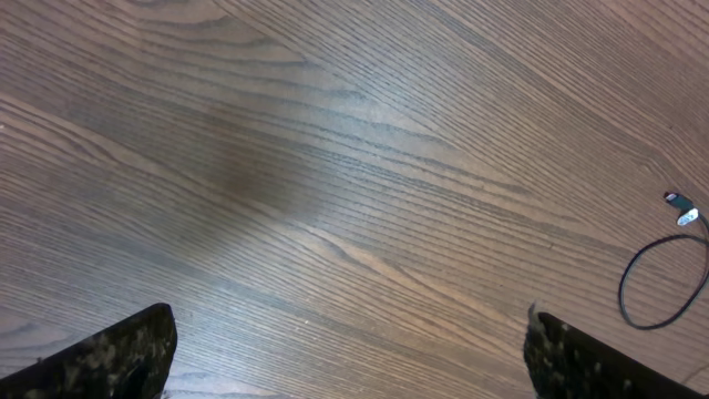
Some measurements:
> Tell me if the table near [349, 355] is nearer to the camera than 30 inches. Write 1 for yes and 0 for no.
1
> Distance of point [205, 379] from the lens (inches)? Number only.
12.8
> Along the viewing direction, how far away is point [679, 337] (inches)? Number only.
17.2
